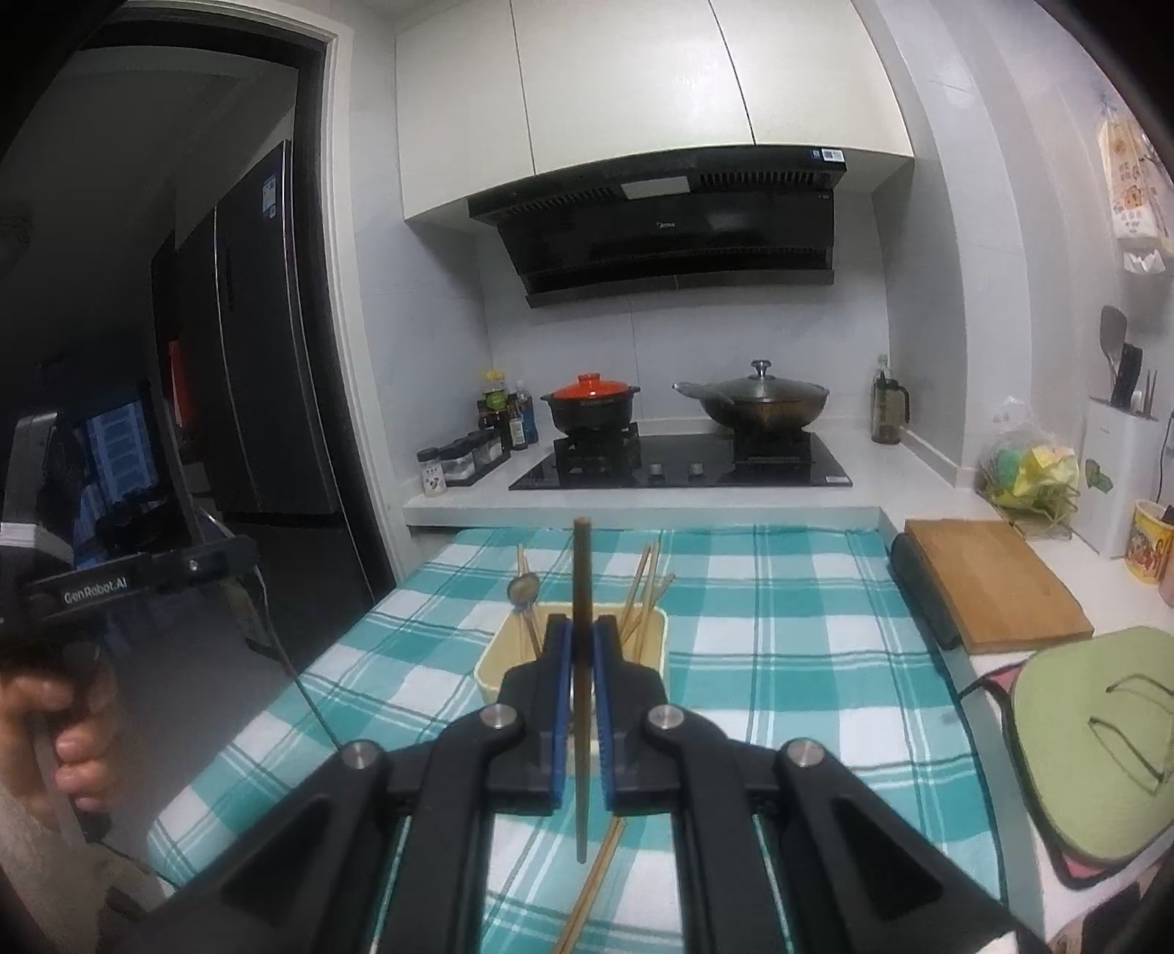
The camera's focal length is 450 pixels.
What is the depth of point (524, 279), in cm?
119.3
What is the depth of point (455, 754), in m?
0.07
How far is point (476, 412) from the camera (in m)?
1.35
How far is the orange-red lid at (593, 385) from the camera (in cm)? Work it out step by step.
True size ≈ 15.9 cm
Endpoints: (560, 388), (622, 383)
Apparent size = √((622 − 560)² + (388 − 383)²) = 62 px
Depth = focal length × true size ÷ apparent size = 450 × 15.9 ÷ 62 = 115.4 cm
